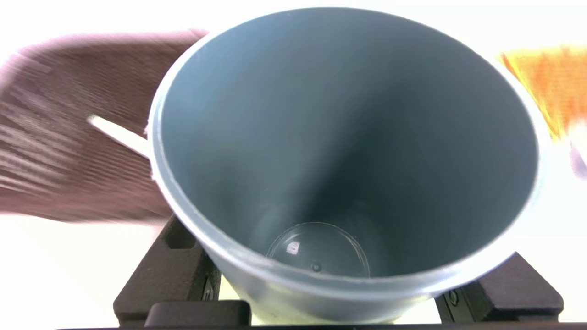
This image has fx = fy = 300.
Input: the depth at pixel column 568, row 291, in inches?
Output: Roughly 10.3 in.
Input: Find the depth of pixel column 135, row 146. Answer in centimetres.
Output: Estimated at 33.2 cm.
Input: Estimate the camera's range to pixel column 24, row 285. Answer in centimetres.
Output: Depth: 28.4 cm.
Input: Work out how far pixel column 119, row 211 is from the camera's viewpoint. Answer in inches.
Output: Close to 12.3 in.
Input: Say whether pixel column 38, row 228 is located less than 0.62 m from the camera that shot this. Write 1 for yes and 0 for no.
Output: 1
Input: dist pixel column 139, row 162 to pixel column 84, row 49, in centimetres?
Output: Roughly 13.3 cm.
